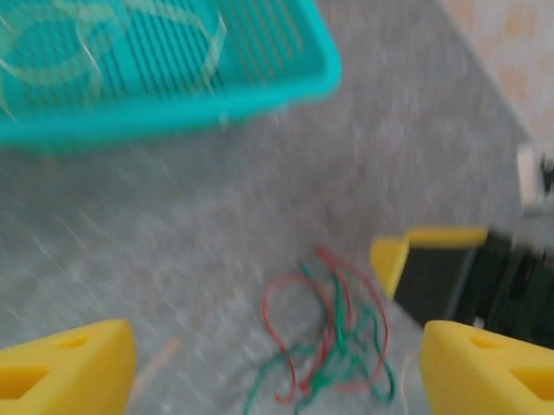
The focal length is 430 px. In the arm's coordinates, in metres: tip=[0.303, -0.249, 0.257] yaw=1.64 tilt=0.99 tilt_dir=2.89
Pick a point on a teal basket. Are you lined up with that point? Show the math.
Teal basket: at (79, 34)
Where the gripper would land if it went straight down: (132, 379)
Gap right in the image ~ -0.082 m
Gap up in the image ~ 0.268 m
Image right, in the arm's axes = (cos(yaw), sin(yaw)) = (cos(1.64), sin(1.64)) = (-0.069, 0.998)
Image up, in the arm's axes = (-sin(yaw), cos(yaw)) = (-0.998, -0.069)
Move = gap right * image right + gap up * image up = -0.082 * (-0.069, 0.998) + 0.268 * (-0.998, -0.069) = (-0.262, -0.100) m
Goal = tip + move = (0.303, -0.249) + (-0.262, -0.100) = (0.041, -0.349) m
Length of the move = sqrt((-0.262)**2 + (-0.100)**2) = 0.280 m
Lined up (within 0.02 m)? 0.280 >= 0.02, so no
